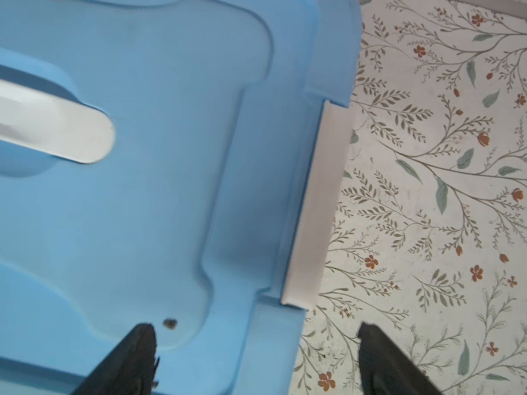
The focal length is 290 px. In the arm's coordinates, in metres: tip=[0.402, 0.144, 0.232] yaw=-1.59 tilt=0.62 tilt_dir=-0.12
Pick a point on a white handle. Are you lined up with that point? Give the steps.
White handle: at (85, 134)
Where the gripper would land if lowered vertically: (247, 306)
Error right in the picture ≈ -0.075 m
Error up in the picture ≈ 0.074 m
Picture right, in the arm's axes = (cos(yaw), sin(yaw)) = (cos(-1.59), sin(-1.59)) = (-0.019, -1.000)
Picture up, in the arm's axes = (-sin(yaw), cos(yaw)) = (1.000, -0.019)
Move = error right * picture right + error up * picture up = -0.075 * (-0.019, -1.000) + 0.074 * (1.000, -0.019) = (0.075, 0.074) m
Target = tip + move = (0.402, 0.144) + (0.075, 0.074) = (0.477, 0.218) m
Distance to move = sqrt(0.075^2 + 0.074^2) = 0.105 m
Lined up (within 0.02 m)? 0.105 >= 0.02, so no
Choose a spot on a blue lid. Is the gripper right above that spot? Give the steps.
Blue lid: at (22, 251)
Where the gripper would land if lowered vertically: (247, 306)
Error right in the picture ≈ -0.099 m
Error up in the picture ≈ 0.024 m
Picture right, in the arm's axes = (cos(yaw), sin(yaw)) = (cos(-1.59), sin(-1.59)) = (-0.019, -1.000)
Picture up, in the arm's axes = (-sin(yaw), cos(yaw)) = (1.000, -0.019)
Move = error right * picture right + error up * picture up = -0.099 * (-0.019, -1.000) + 0.024 * (1.000, -0.019) = (0.026, 0.099) m
Target = tip + move = (0.402, 0.144) + (0.026, 0.099) = (0.428, 0.243) m
Distance to move = sqrt(0.026^2 + 0.099^2) = 0.102 m
Lined up (within 0.02 m)? 0.102 >= 0.02, so no
